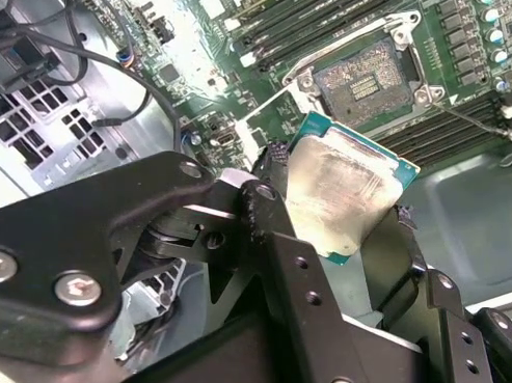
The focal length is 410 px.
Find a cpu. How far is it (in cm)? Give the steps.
Position in the image: (345, 187)
Edges: (287, 164), (380, 217)
Size in pixels = √((380 - 287)² + (217 - 164)²) = 107 px
Physical size ≈ 4.0 cm
Depth = focal length · physical size / size in pixels = 410 · 4.0 / 107 = 15.3 cm
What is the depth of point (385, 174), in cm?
14.3
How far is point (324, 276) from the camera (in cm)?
8.8
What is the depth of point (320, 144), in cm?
13.6
